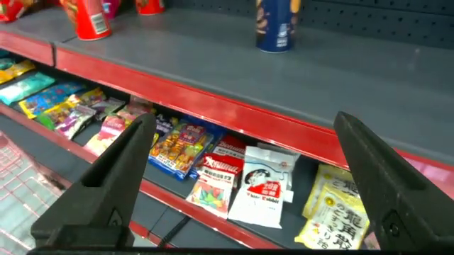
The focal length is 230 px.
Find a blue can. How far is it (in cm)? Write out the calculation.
Location: (275, 25)
Edges: (257, 26), (294, 26)
Apparent size = 294 - 257 = 37 px
Actual size: about 6.1 cm
Depth = focal length * actual size / apparent size = 230 * 6.1 / 37 = 37.9 cm
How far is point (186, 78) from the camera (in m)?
0.35
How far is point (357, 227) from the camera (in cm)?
57.9
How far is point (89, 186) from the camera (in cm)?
8.0
